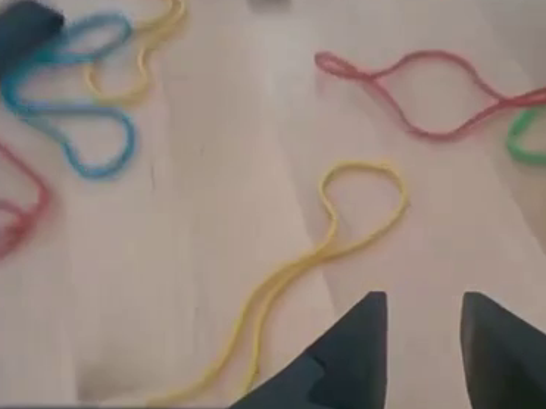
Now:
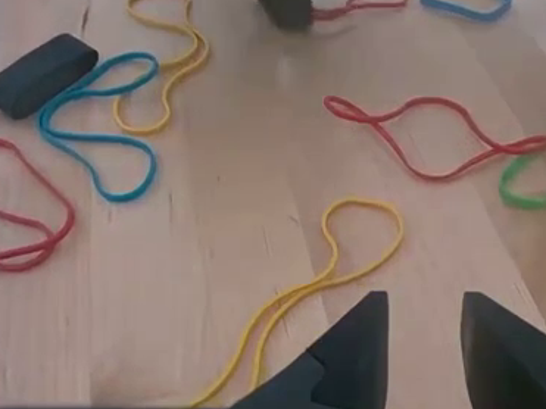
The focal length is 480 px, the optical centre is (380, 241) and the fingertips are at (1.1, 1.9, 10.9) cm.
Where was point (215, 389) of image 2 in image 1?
[213, 372]
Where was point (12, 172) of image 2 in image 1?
out of view
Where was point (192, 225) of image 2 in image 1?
[176, 198]
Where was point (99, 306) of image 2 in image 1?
[79, 291]
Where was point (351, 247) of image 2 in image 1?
[350, 215]
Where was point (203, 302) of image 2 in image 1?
[194, 281]
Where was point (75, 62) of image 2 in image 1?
[40, 28]
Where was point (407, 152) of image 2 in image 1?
[407, 110]
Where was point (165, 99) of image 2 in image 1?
[141, 64]
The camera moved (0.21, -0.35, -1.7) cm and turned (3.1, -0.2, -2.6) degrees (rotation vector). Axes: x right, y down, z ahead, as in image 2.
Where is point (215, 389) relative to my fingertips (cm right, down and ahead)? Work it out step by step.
Match in image 1: (213, 372)
Lens distortion: small
With the camera's turn undone = (213, 372) rotated by (-3.1, 0.2, 2.6) degrees = (206, 392)
Shift in x = 206 - 215 = -9 px, too small to triangulate
Depth ≈ 18.5 cm
Right of the camera = (x - centre x) × depth / focal length = (215 - 380) × 18.5 / 480 = -6.4 cm
Down from the camera = (y - centre y) × depth / focal length = (389 - 241) × 18.5 / 480 = 5.7 cm
Offset = (right, down, depth) - fingertips = (-6.4, 5.7, 18.5) - (1.1, 1.9, 10.9) = (-7.5, 3.8, 7.6) cm
Between the fingers? no
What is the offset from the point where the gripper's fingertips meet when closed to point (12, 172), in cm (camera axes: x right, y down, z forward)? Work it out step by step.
Match in image 1: out of view, so can't triangulate
Depth ≈ 23.1 cm
Right of the camera ≈ -18.0 cm
Down from the camera ≈ -3.4 cm
Offset = (right, down, depth) - fingertips = (-18.0, -3.4, 23.1) - (1.1, 1.9, 10.9) = (-19.1, -5.3, 12.2) cm
Between the fingers? no
